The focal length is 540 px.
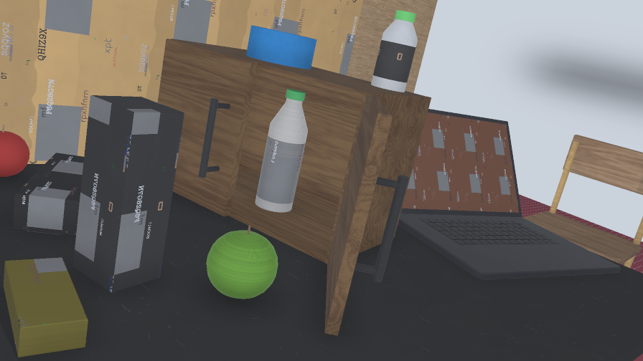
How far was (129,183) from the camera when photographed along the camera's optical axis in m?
0.53

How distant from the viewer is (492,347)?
0.62m

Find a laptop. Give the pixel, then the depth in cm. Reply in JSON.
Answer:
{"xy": [482, 205], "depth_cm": 112.2}

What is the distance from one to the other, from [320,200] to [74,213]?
0.44m

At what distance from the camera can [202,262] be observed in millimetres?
668

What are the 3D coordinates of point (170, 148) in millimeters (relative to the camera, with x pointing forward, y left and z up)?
(559, 156, 33)

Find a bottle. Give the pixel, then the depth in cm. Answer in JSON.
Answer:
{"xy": [396, 53], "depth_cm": 80.1}

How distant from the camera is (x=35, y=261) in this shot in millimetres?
530

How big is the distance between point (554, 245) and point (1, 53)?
108.2 centimetres

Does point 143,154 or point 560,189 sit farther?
point 560,189

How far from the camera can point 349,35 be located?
152.8 cm

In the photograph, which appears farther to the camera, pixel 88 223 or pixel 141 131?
pixel 88 223

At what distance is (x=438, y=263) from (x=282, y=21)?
0.80m

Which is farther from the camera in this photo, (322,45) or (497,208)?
(322,45)

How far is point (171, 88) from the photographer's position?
86.3 centimetres

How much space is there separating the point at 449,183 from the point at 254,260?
2.034 feet

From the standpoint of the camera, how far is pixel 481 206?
1.12 metres

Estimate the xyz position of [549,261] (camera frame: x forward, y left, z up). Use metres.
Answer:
(0.925, -0.390, -0.138)

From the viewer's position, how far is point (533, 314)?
73.0cm

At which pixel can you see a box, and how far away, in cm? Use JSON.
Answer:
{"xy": [43, 306], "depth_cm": 46.1}
